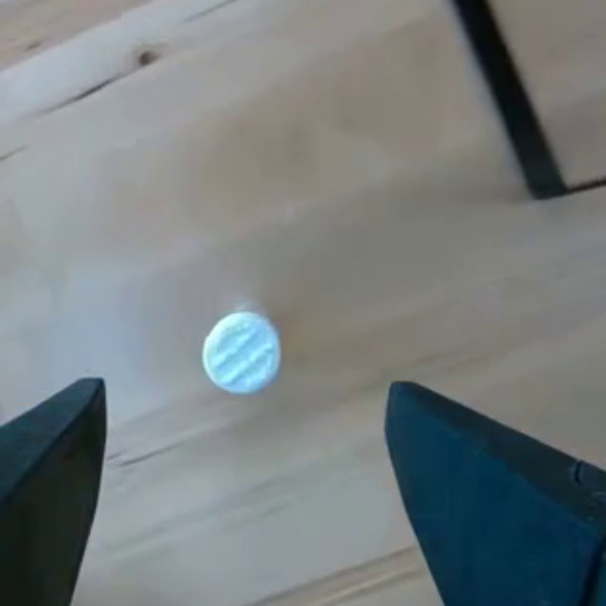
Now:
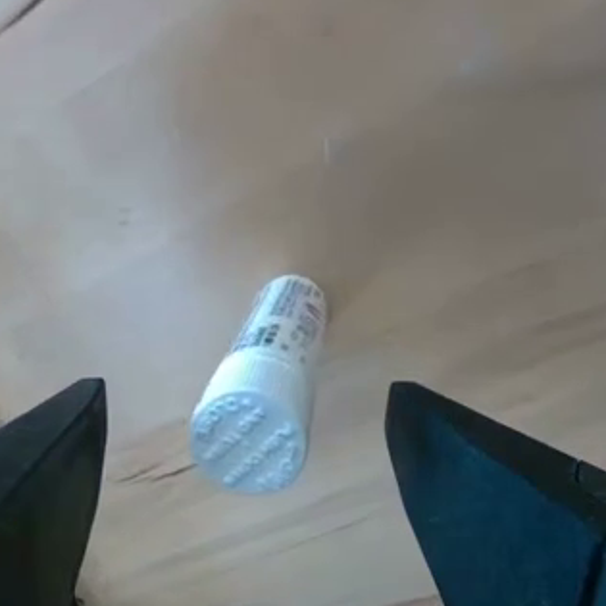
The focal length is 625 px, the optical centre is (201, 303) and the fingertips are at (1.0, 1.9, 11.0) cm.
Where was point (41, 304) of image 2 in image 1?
[49, 309]
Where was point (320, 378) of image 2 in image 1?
[270, 387]
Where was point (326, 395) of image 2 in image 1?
[266, 401]
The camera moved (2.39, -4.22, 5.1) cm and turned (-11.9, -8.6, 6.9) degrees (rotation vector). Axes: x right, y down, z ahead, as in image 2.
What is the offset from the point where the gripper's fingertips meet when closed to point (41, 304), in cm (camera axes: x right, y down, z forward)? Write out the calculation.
Match in image 1: (49, 309)
Lens distortion: small
With the camera's turn undone = (49, 309) rotated by (11.9, 8.6, -6.9) degrees = (138, 192)
Disparity in y = 192 − 304 = -112 px
Pixels from centre = 192 − 303 = -111 px
Depth = (focal length × move down − pixels from centre × move ahead) / disparity = (625 × (-4.22) − (-111) × 5.1) / (-112) = (-2637.5 − (-566.1)) / (-112) = -2071.4 / (-112) = 18.5 cm
Right of the camera = (x − centre x) × depth / focal length = (41 − 201) × 18.5 / 625 = -4.7 cm
Down from the camera = (y − centre y) × depth / focal length = (304 − 303) × 18.5 / 625 = 0.0 cm
Offset = (right, down, depth) − fingertips = (-4.7, 0.0, 18.5) − (1.0, 1.9, 11.0) = (-5.7, -1.9, 7.5) cm
Would closing now pinch that exact spot? no
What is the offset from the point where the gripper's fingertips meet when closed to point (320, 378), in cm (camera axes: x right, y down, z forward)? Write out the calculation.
Match in image 1: (270, 387)
Lens distortion: small
With the camera's turn undone = (270, 387) rotated by (11.9, 8.6, -6.9) degrees = (369, 242)
Disparity in y = 242 − 378 = -136 px
Pixels from centre = 242 − 303 = -61 px
Depth = (focal length × move down − pixels from centre × move ahead) / disparity = (625 × (-4.22) − (-61) × 5.1) / (-136) = (-2637.5 − (-311.1)) / (-136) = -2326.4 / (-136) = 17.1 cm
Right of the camera = (x − centre x) × depth / focal length = (320 − 201) × 17.1 / 625 = 3.3 cm
Down from the camera = (y − centre y) × depth / focal length = (378 − 303) × 17.1 / 625 = 2.1 cm
Offset = (right, down, depth) − fingertips = (3.3, 2.1, 17.1) − (1.0, 1.9, 11.0) = (2.3, 0.2, 6.1) cm
Would closing now pinch that exact spot? no
